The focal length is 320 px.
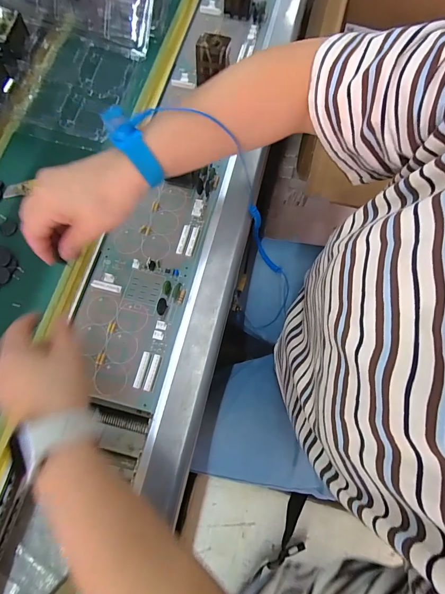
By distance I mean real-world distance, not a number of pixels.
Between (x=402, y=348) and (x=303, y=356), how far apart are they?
6.03 inches

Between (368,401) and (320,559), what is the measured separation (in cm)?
40.3

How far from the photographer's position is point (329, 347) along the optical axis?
27.0 centimetres

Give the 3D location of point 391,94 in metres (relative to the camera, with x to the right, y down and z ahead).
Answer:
(0.130, -0.156, 0.247)

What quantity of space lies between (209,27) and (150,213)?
0.361 metres

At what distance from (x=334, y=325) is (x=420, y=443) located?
10.6cm

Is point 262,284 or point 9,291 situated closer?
point 9,291

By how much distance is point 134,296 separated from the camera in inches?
15.26

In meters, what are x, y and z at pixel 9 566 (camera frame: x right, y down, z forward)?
(-0.245, 0.310, 0.371)

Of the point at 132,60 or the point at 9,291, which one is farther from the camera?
the point at 132,60

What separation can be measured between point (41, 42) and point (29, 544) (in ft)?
2.138

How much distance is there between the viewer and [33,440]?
217 millimetres

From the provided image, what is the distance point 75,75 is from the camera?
0.446 m

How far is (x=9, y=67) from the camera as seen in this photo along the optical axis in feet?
1.424

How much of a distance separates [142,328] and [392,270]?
0.265m

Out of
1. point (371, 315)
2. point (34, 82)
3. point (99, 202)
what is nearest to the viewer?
point (371, 315)

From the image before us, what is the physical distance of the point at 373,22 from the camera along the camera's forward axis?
672 mm

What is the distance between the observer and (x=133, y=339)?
0.372 meters

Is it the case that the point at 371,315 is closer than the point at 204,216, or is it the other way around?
the point at 371,315

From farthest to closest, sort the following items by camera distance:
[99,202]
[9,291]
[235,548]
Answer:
[235,548] → [9,291] → [99,202]

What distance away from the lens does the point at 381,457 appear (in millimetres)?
204

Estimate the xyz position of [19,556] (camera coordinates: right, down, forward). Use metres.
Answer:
(-0.231, 0.295, 0.366)

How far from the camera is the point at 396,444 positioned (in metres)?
0.196
